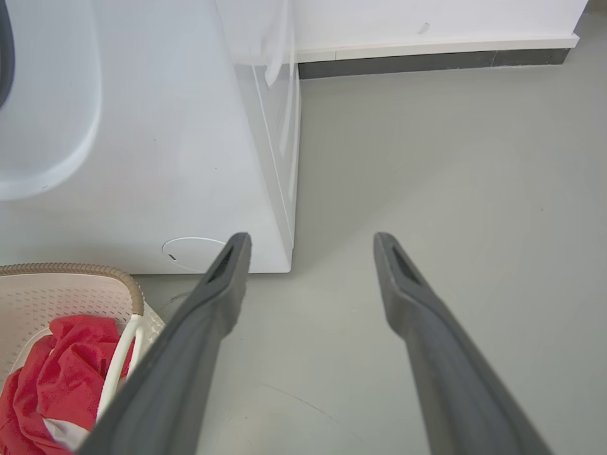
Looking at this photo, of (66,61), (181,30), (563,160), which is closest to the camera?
(181,30)

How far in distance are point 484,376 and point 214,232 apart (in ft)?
1.172

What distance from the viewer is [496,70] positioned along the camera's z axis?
773 mm

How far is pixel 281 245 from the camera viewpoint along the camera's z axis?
0.414 m

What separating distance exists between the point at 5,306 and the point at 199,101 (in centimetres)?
44.5

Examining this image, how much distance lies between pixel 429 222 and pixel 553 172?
0.274 m

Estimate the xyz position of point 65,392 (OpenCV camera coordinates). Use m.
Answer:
(-0.289, 0.201, 0.369)

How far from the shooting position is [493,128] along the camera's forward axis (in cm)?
65.5

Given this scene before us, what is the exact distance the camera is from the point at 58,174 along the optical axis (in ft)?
1.032

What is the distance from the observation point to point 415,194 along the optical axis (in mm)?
578

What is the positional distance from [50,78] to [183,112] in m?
0.111

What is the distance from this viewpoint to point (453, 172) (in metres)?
0.599

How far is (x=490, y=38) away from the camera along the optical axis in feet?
2.373

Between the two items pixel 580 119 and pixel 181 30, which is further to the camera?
pixel 580 119

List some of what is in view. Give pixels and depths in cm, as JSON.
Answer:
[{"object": "dark skirting strip", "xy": [429, 60], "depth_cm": 77.7}]

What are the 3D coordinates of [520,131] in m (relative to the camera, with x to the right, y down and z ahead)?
(0.461, -0.206, 0.644)

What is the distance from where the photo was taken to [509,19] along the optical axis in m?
0.685

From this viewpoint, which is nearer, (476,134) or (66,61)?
(66,61)
